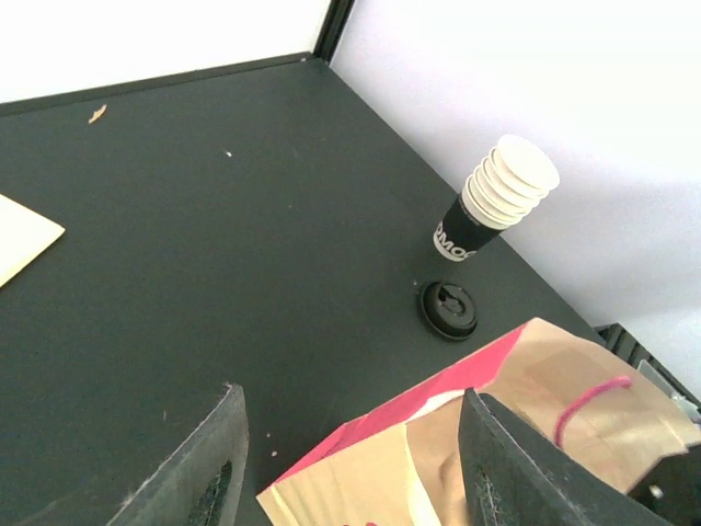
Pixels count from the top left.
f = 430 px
Input: Depth order question: does the point at (223,322) come after the point at (595,118) going away from the camera? Return a boolean.
Output: false
Input: Please tell me the depth of the point at (639,353) as seen from the camera. Roughly is fine.
Output: 691 millimetres
Input: How far is the point at (67,121) located from the point at (223,322)? Roughly is fine.
Output: 318 millimetres
Input: is the point at (139,326) closer than 900 millimetres to the camera
Return a boolean.
Output: true
Input: How far does the point at (639,353) sit from the point at (595,118)? Roughly is fine.
Output: 382 millimetres
Input: Is it more than 200 millimetres from the camera to the point at (282,331)? Return a boolean.
Output: true
Input: Checking: how far is the point at (67,121) from my camera right now? Roughly is fine.
Output: 509 millimetres
